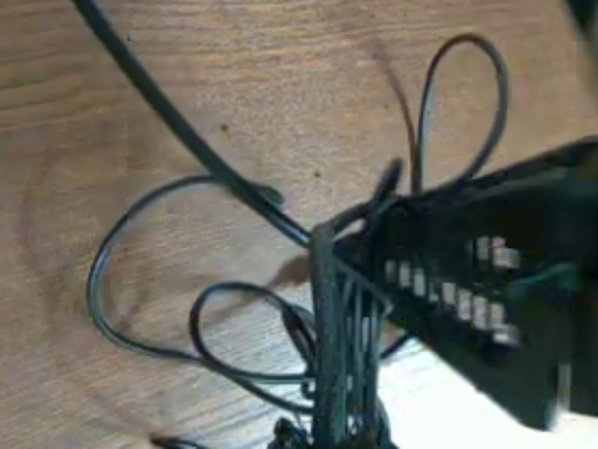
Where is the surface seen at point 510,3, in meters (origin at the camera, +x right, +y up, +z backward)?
(0.129, 0.134, -0.418)

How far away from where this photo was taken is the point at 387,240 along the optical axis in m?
0.206

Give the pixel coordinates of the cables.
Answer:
[331,352]

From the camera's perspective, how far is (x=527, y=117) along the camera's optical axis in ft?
1.387

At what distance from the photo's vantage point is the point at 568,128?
1.460 feet

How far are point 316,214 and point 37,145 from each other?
5.06 inches

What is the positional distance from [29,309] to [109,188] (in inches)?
2.17

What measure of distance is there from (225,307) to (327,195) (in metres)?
0.075

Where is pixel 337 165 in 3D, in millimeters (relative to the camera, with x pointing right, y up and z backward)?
(20, 29, -344)

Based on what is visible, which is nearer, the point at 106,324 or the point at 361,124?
the point at 106,324

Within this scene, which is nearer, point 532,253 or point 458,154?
point 532,253

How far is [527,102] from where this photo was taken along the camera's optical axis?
0.423 m

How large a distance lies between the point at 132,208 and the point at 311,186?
0.290 ft

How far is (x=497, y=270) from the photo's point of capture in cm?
18.5

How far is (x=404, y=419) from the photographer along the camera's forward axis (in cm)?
36.1

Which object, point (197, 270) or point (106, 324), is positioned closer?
point (106, 324)

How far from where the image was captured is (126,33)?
0.951 feet

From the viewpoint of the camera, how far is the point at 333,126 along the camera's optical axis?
343 mm
